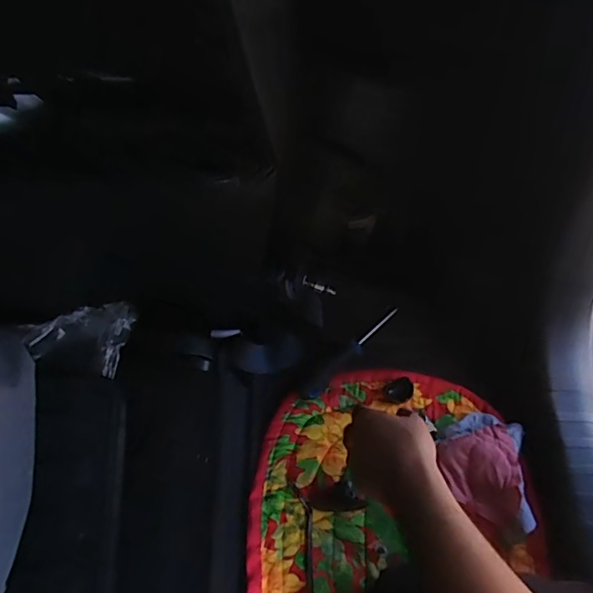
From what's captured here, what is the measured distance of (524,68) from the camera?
0.440 meters

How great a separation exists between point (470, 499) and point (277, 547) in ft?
0.823

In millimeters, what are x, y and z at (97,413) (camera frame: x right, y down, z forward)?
(-216, 127, 553)

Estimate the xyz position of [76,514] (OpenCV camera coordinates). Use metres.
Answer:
(-0.223, 0.221, 0.515)

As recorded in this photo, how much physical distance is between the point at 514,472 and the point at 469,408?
105mm

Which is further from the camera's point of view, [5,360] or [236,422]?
[236,422]

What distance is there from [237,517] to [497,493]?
0.324 meters

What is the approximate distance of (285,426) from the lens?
0.693 metres

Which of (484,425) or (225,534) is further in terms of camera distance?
(484,425)

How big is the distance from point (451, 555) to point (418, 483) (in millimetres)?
66

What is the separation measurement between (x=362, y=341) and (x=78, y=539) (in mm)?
436

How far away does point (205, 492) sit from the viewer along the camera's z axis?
2.039 feet

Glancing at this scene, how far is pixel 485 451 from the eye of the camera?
2.116 ft

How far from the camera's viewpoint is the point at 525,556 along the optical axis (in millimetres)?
626

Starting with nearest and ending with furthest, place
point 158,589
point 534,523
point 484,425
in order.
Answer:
point 158,589
point 534,523
point 484,425

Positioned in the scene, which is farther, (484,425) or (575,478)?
(484,425)

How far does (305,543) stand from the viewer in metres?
0.641

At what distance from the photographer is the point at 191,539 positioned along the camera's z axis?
1.925 feet

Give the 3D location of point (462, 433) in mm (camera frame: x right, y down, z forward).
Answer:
(220, 181, 677)

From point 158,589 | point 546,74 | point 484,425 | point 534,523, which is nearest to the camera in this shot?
point 546,74

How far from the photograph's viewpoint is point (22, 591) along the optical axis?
457 mm

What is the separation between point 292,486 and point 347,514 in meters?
0.078

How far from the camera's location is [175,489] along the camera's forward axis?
0.603m
